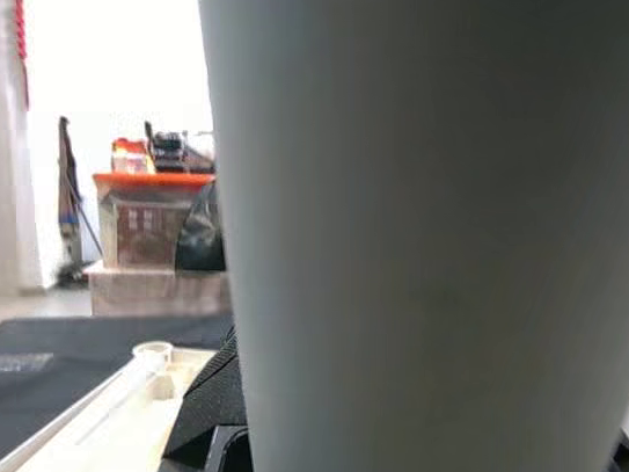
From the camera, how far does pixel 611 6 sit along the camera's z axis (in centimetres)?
3.7

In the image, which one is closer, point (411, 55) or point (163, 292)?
point (411, 55)

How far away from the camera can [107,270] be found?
1199mm

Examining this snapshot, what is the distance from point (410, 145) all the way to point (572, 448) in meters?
0.042

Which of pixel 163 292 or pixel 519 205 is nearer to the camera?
pixel 519 205

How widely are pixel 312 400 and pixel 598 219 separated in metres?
0.036

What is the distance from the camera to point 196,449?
0.219 feet

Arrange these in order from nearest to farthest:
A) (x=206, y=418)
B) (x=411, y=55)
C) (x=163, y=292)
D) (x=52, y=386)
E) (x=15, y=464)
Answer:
(x=411, y=55) < (x=206, y=418) < (x=15, y=464) < (x=52, y=386) < (x=163, y=292)

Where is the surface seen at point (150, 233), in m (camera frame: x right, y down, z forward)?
(-0.424, -0.005, 1.228)

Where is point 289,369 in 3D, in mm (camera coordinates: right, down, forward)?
(-3, 16, 55)

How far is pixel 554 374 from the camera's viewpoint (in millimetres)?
49

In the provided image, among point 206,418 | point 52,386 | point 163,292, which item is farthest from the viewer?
point 163,292

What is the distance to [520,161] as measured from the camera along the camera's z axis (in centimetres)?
4.1

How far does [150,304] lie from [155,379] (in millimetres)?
665

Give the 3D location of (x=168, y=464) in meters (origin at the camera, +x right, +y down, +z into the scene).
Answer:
(-0.020, 0.031, 0.065)

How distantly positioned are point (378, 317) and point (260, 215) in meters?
0.017

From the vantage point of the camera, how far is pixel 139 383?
560mm

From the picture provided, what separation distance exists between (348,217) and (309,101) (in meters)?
0.012

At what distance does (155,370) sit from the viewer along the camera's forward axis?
0.592m

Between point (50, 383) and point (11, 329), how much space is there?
0.269 m

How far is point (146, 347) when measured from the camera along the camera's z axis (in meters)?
0.655

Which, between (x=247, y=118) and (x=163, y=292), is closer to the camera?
(x=247, y=118)

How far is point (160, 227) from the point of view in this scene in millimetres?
1228
